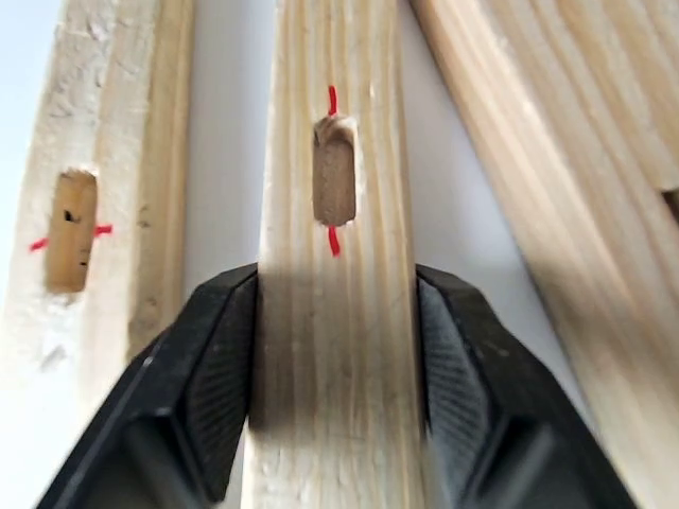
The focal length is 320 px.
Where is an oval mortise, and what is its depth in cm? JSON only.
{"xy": [74, 209], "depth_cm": 9.6}
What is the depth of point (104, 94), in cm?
10.3
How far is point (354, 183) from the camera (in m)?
0.095
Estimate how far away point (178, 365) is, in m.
0.058
